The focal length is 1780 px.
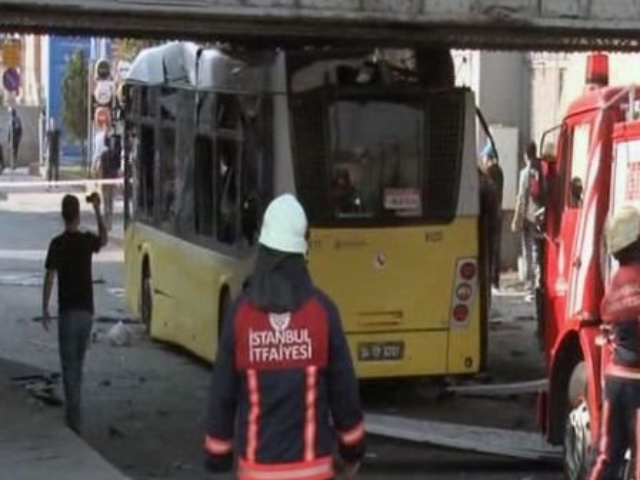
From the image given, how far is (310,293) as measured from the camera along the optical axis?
21.1 ft

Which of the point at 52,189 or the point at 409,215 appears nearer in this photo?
the point at 409,215

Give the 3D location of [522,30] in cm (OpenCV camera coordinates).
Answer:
(162, -168, 1429)

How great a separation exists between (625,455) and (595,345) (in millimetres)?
1342

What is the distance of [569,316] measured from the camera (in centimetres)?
1165

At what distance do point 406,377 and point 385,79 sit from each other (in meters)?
2.61

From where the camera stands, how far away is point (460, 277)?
50.6 feet

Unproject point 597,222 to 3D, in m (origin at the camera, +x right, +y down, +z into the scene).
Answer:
(1.77, -0.11, 11.36)

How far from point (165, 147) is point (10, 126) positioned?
43.0 m

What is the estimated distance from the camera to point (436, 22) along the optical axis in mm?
13790

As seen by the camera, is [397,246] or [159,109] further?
[159,109]

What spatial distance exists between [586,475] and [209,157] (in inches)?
296

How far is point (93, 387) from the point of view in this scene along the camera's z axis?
16.7 m

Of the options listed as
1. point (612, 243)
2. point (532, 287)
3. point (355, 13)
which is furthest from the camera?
point (532, 287)

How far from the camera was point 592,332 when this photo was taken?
11.1 m

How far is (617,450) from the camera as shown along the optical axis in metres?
9.64

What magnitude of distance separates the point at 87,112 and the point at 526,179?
30.0m

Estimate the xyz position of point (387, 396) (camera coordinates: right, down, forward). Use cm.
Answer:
(62, 142, 1624)

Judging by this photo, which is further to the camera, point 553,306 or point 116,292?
point 116,292

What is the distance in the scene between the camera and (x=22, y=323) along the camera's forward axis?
866 inches

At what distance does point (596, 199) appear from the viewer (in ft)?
37.6

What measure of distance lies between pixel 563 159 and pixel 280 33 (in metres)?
3.17

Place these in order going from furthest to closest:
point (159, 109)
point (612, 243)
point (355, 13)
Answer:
point (159, 109) > point (355, 13) > point (612, 243)
